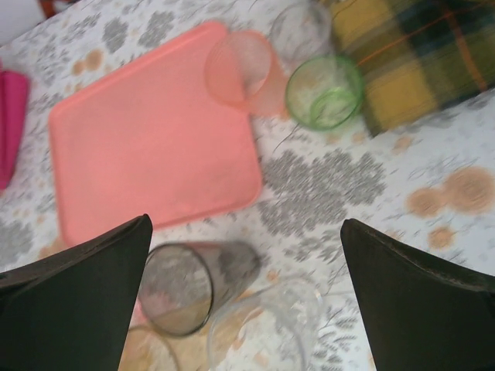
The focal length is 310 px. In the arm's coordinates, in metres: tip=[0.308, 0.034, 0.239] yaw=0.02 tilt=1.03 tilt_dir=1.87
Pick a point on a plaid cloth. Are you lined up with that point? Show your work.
Plaid cloth: at (418, 62)
Going straight down, the gripper lands at: (327, 218)
Gap right in the picture: about 0.098 m
Gap up in the picture: about 0.153 m
Picture right, in the arm's axes = (cos(yaw), sin(yaw)) = (cos(0.02), sin(0.02)) = (1.000, 0.020)
Picture up, in the arm's axes = (-sin(yaw), cos(yaw)) = (-0.020, 1.000)
Move = gap right * picture right + gap up * picture up = 0.098 * (1.000, 0.020) + 0.153 * (-0.020, 1.000) = (0.095, 0.155) m
Target = tip + move = (0.308, 0.034) + (0.095, 0.155) = (0.403, 0.189) m
Distance to move = sqrt(0.095^2 + 0.155^2) = 0.182 m
Lined up (within 0.02 m)? 0.182 >= 0.02, so no
